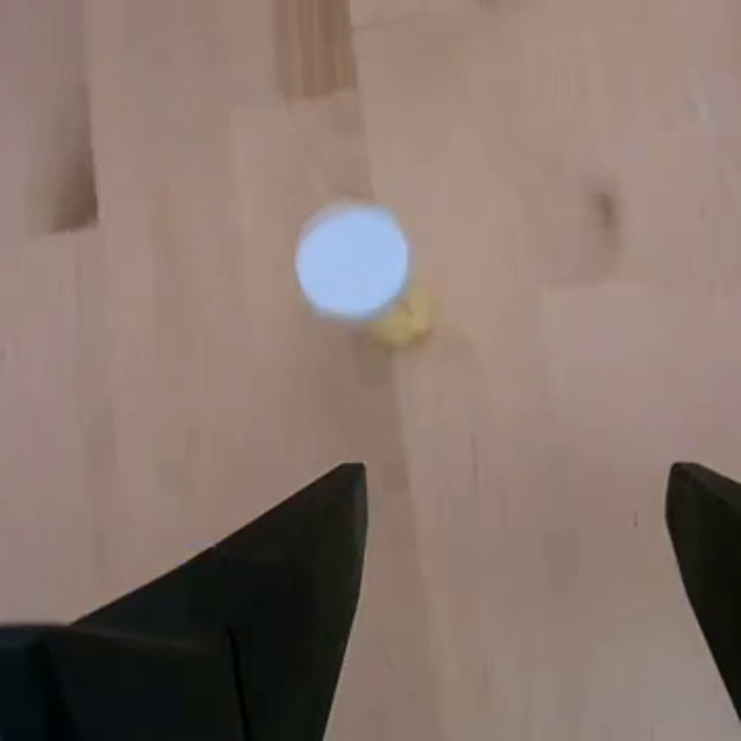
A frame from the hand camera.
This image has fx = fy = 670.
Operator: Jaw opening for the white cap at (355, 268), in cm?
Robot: 2.5 cm
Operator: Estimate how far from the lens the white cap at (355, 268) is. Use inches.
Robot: 5.9 in
